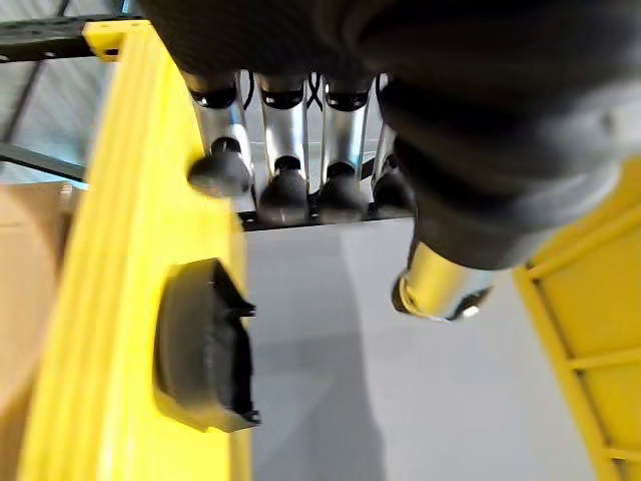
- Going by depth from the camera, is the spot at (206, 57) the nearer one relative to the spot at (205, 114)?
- yes
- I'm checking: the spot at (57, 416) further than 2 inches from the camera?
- yes
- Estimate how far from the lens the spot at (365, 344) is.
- approx. 33.2 inches
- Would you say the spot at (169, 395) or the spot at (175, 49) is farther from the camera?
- the spot at (169, 395)
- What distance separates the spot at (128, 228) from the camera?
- approx. 8.0 inches
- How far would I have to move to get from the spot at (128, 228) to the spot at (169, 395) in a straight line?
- approx. 4.7 inches
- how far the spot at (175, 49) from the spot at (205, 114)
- approx. 1.5 inches
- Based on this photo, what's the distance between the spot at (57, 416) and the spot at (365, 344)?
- approx. 29.7 inches
